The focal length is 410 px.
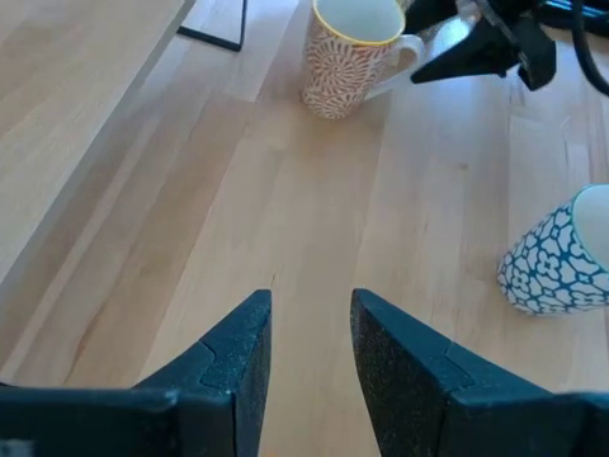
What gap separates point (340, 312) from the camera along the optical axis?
351mm

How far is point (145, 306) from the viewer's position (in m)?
0.319

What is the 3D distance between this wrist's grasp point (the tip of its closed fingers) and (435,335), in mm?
38

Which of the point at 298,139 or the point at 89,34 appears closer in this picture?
the point at 89,34

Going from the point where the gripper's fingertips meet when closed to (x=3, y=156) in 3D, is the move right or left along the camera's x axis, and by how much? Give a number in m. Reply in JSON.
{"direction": "left", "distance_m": 0.153}

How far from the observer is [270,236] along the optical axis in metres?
0.370

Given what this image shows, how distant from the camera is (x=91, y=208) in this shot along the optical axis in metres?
0.347

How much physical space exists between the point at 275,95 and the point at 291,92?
0.061ft

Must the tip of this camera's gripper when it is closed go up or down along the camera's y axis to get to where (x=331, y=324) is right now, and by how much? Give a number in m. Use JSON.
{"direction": "down", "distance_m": 0.060}

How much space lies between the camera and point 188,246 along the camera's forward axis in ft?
1.146

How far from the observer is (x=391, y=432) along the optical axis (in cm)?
7.9

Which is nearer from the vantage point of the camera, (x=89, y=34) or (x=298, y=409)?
(x=89, y=34)

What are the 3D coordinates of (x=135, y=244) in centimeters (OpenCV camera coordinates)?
(-14.5, 1.4, 34.0)

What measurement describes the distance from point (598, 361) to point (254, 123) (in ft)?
1.269

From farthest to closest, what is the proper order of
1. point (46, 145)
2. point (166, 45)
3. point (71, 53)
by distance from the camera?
point (166, 45)
point (71, 53)
point (46, 145)

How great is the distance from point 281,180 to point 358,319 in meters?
0.312

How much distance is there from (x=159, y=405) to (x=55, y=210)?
19.4 centimetres

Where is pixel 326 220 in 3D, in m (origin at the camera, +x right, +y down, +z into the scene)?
(0.020, -0.008, 0.389)

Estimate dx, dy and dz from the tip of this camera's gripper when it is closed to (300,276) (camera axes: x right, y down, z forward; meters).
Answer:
(-0.006, 0.021, 0.248)

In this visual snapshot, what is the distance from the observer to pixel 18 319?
294mm

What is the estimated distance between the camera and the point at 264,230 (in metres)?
0.371

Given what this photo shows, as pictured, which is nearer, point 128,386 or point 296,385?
point 128,386

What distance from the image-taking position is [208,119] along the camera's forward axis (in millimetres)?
416

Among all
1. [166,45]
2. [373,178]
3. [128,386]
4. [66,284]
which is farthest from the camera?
[373,178]

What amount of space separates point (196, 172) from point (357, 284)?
18.3 cm

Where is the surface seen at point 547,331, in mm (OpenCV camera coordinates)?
(217, 93, 383)

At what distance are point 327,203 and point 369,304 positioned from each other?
30.5cm
